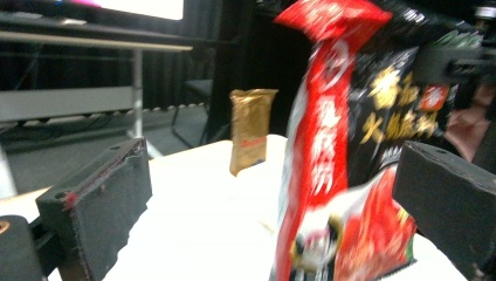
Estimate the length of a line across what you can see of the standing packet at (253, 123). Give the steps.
Real size ~ 13.5 cm
Opposite edges: (253, 165), (254, 89)
Size in the image = sqrt((254 - 253)**2 + (165 - 89)**2) = 76 px
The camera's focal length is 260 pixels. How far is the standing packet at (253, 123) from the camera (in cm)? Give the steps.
Distance = focal length * real size / size in the image = 260 * 13.5 / 76 = 46.2 cm
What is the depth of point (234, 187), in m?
0.43
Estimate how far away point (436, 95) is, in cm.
18.2
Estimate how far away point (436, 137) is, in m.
0.19
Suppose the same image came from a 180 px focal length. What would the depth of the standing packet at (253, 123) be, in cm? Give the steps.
Distance = focal length * real size / size in the image = 180 * 13.5 / 76 = 32.0 cm
